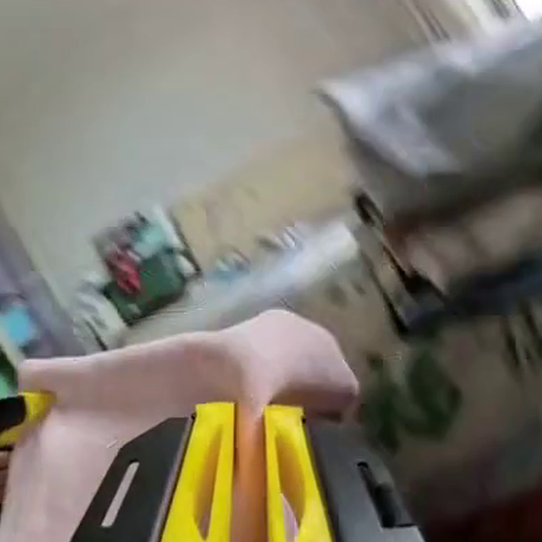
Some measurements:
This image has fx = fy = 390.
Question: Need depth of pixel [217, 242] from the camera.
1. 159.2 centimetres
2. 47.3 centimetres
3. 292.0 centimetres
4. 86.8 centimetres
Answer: 3

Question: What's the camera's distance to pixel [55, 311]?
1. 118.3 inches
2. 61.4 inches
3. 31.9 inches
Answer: 1

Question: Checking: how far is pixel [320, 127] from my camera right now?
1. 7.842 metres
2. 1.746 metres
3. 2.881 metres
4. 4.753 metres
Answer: 3

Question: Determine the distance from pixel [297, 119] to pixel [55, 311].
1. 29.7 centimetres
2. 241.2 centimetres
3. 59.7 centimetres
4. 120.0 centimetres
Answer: 2

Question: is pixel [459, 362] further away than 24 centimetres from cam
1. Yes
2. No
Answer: 1

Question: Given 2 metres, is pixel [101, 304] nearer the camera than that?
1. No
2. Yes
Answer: 1

